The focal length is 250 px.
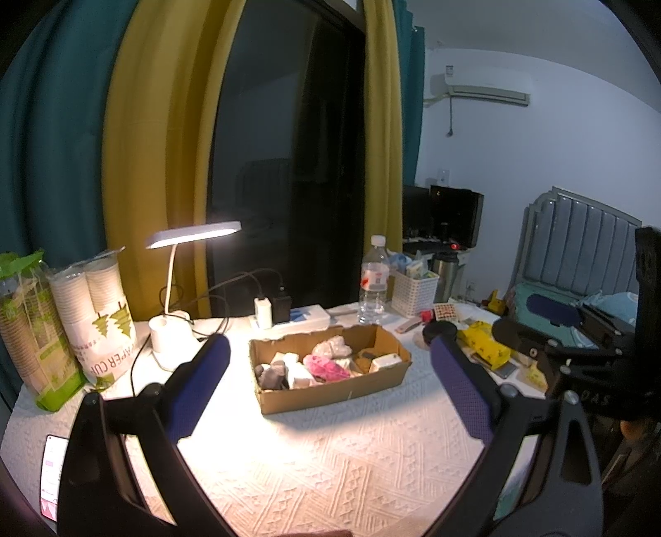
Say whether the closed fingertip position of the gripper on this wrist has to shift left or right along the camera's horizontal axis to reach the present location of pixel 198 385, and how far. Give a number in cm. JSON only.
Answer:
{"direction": "left", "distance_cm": 4.9}

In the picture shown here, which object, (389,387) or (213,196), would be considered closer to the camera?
(389,387)

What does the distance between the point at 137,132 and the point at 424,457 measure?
0.791m

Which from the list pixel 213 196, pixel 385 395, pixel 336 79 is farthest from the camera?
pixel 336 79

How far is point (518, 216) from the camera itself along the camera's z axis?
5.596 ft

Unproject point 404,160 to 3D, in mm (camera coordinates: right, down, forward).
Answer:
(545, -767, 1649)

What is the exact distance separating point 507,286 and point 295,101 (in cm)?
220.0

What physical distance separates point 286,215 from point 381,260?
22.96 inches

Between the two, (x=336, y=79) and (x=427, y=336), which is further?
(x=336, y=79)

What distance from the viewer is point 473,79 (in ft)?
4.945

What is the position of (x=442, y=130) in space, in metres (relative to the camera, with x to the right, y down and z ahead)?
(1.058, -1.264, 1.936)

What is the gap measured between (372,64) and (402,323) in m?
1.172

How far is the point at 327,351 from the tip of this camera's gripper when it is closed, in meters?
0.329

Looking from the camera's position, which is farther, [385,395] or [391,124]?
[391,124]

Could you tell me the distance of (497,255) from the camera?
1.899 m

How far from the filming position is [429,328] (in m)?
0.550

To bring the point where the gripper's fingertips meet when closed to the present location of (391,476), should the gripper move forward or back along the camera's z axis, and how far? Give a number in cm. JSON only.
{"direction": "forward", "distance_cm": 11.1}

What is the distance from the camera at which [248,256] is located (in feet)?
3.149

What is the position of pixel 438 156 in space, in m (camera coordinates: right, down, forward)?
(1.010, -1.013, 2.019)

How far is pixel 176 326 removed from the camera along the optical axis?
42.0 centimetres

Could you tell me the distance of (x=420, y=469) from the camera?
0.248 metres

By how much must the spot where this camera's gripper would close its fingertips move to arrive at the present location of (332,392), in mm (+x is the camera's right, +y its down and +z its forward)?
(6, 158, 225)

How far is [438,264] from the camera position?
27.65 inches

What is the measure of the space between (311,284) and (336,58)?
3.994 feet

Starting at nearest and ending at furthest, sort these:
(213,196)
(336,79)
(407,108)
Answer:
(213,196) → (336,79) → (407,108)

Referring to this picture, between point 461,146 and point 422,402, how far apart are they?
7.394 feet

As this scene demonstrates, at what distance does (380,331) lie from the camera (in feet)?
1.628
